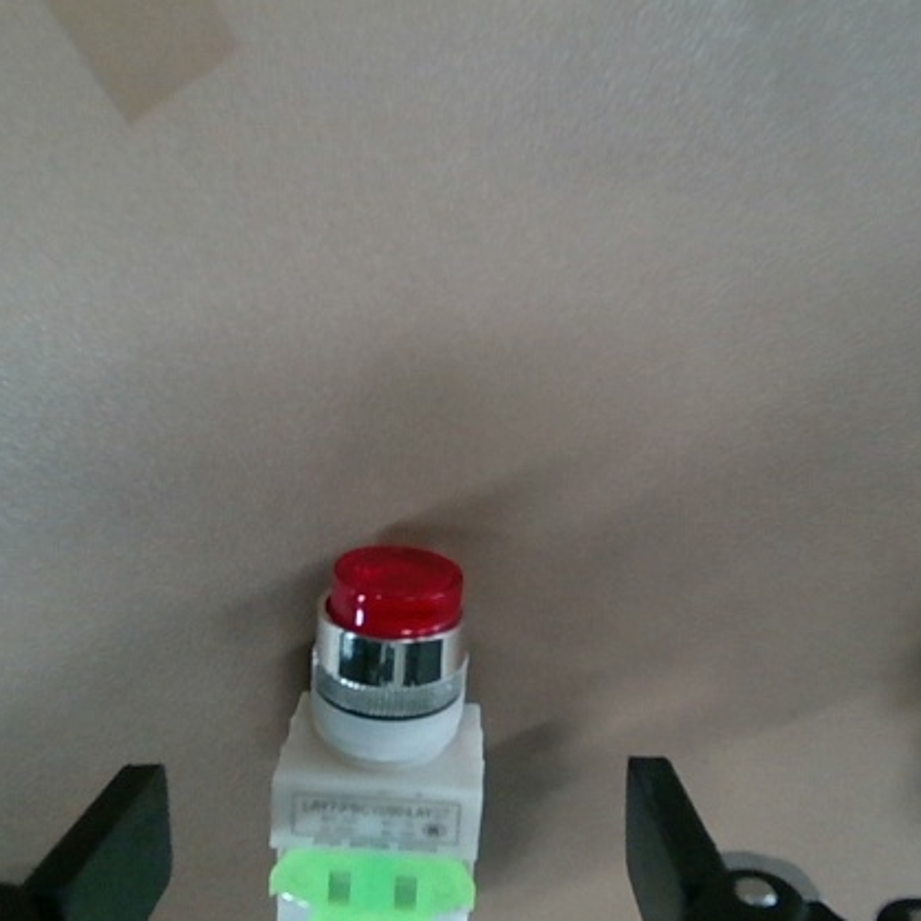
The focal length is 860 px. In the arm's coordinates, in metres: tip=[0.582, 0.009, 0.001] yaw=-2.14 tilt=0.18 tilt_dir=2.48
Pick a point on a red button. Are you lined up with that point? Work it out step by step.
Red button: at (382, 776)
Going straight down, the gripper lands at: (400, 786)
Gap right in the picture ≈ -0.001 m
Gap up in the picture ≈ 0.010 m
Picture right, in the arm's axes = (cos(yaw), sin(yaw)) = (cos(-2.14), sin(-2.14)) = (-0.539, -0.842)
Picture up, in the arm's axes = (-sin(yaw), cos(yaw)) = (0.842, -0.539)
Move = gap right × picture right + gap up × picture up = -0.001 × (-0.539, -0.842) + 0.010 × (0.842, -0.539) = (0.009, -0.005) m
Target = tip + move = (0.582, 0.009) + (0.009, -0.005) = (0.591, 0.004) m
Length of the move = √(0.009² + (-0.005)²) = 0.010 m
Lined up (within 0.02 m)? 0.010 < 0.02, so yes
